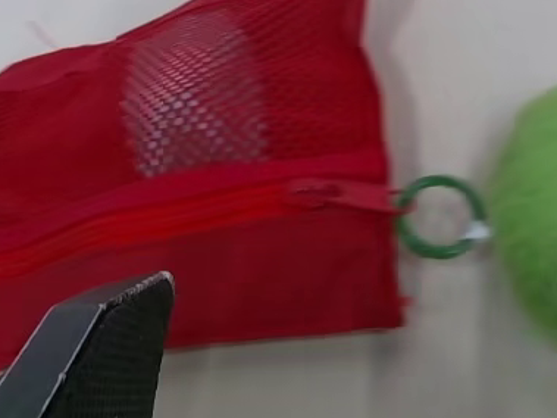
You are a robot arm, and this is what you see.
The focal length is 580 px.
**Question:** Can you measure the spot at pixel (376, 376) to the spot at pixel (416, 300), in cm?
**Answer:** 2.2

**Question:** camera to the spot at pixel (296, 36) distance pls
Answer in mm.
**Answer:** 200

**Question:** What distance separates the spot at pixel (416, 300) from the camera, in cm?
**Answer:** 14.3

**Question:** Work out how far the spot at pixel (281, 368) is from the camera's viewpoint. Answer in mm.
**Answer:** 146

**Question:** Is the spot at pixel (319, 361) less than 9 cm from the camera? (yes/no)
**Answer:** no

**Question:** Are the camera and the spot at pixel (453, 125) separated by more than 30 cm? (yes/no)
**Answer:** no

